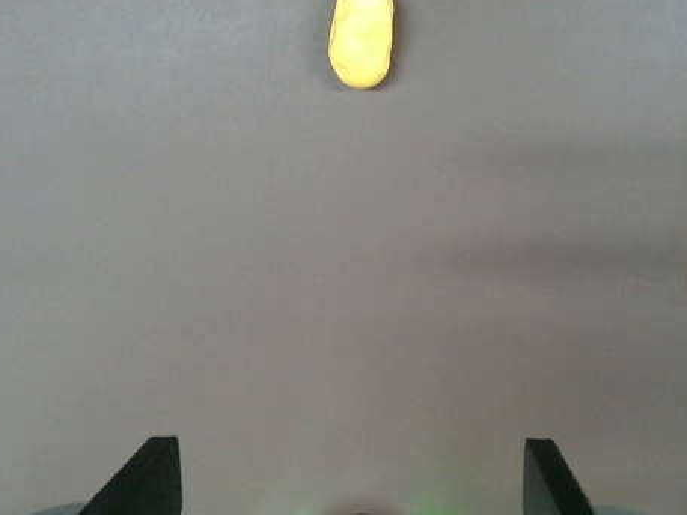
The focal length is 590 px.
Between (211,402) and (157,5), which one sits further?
(211,402)

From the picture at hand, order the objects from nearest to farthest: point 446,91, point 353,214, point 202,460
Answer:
point 446,91, point 353,214, point 202,460

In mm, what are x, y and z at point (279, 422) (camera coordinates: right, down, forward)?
(-75, 196, 700)

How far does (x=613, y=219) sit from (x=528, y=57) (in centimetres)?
19.0

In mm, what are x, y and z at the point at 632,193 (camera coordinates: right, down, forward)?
(300, -67, 583)

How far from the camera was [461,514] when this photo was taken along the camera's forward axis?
71.4 centimetres

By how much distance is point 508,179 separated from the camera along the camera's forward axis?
0.593m

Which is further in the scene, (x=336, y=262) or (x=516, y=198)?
(x=336, y=262)

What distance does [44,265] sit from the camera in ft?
2.205

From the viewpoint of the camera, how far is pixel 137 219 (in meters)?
0.645

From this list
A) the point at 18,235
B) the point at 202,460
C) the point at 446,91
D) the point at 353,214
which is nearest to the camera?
the point at 446,91

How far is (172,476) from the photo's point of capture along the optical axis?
0.494 feet

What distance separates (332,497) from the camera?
0.725 meters

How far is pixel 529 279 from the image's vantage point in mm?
621

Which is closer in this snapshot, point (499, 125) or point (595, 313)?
point (499, 125)

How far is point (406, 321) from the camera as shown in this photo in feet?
2.127

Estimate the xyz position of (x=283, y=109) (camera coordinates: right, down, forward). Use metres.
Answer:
(-0.059, -0.150, 0.596)

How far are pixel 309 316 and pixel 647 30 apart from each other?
452mm

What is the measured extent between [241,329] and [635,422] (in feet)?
1.538

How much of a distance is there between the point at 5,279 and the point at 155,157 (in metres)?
0.231

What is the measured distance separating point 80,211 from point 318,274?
10.41 inches

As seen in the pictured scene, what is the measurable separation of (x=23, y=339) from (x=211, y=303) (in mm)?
230

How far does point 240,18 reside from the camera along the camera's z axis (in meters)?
0.575
